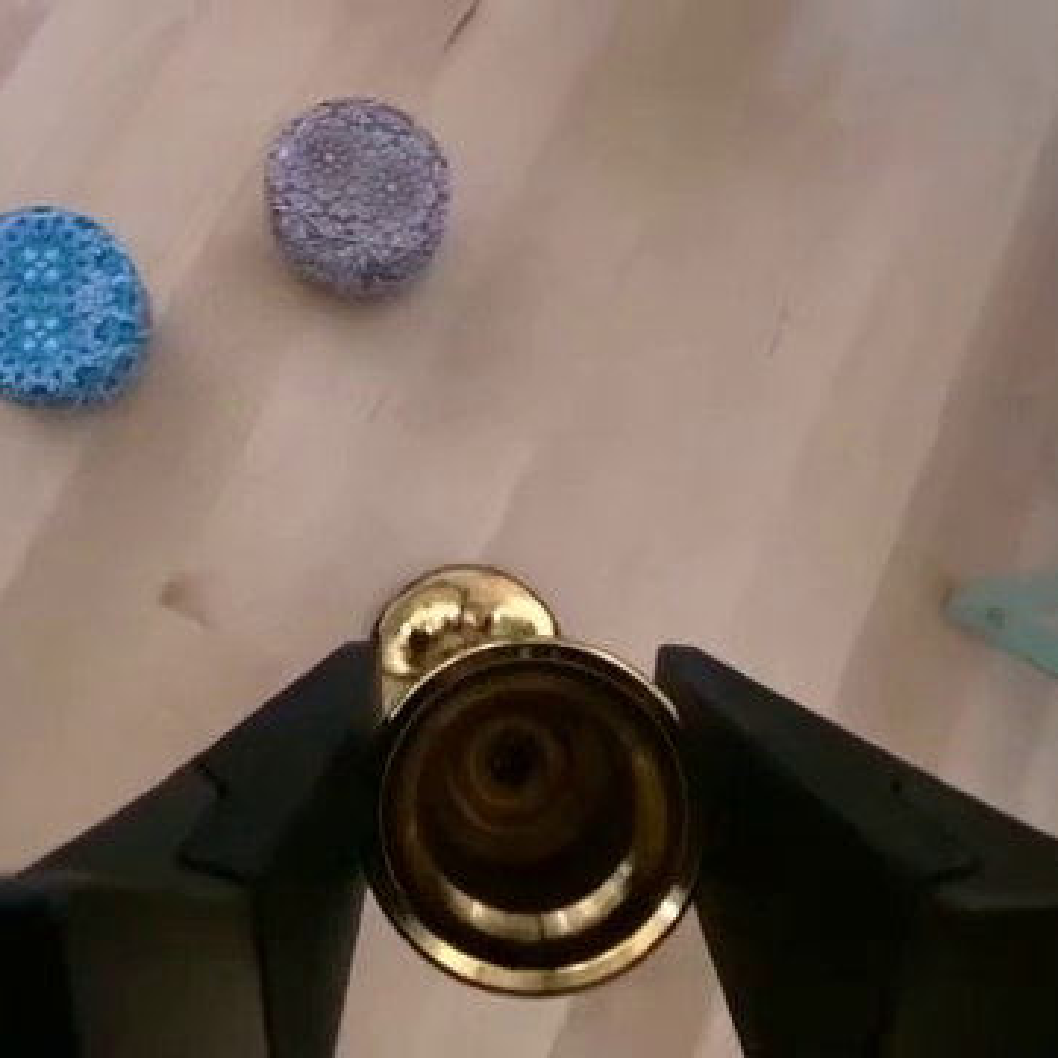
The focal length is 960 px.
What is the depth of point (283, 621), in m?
0.331
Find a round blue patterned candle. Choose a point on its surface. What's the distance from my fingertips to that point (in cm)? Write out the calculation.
Where the fingertips would meet: pixel (532, 684), depth ~ 10.9 cm
Round blue patterned candle: pixel (42, 298), depth ~ 29.9 cm
Forward = object depth - fingertip depth = 29.9 - 10.9 = 19.0 cm
Right of the fingertips ~ -13.6 cm
Down from the fingertips ~ -8.9 cm
Distance = sqrt(forward**2 + right**2 + down**2) = sqrt(19.0**2 + (-13.6)**2 + (-8.9)**2) = 25.0 cm
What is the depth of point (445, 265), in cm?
35.9
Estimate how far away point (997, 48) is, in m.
0.405
